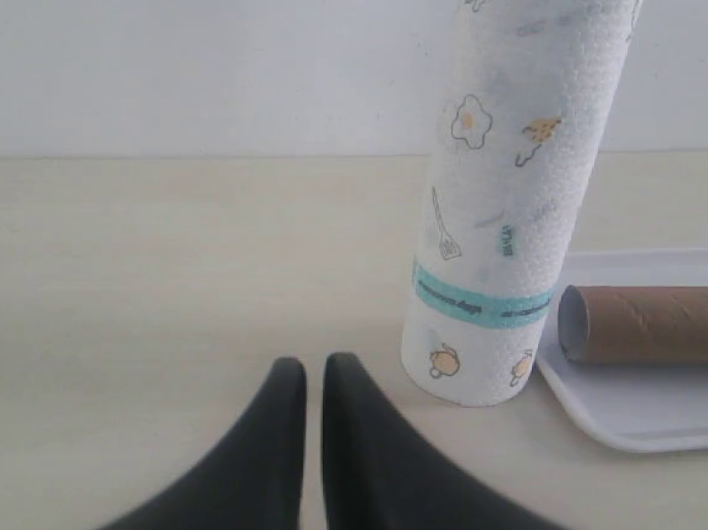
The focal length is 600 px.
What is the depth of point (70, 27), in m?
0.587
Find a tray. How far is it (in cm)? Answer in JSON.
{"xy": [629, 421], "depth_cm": 35.2}
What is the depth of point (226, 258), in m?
0.496
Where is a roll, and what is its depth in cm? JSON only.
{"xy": [500, 220], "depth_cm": 30.0}
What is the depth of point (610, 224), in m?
0.556
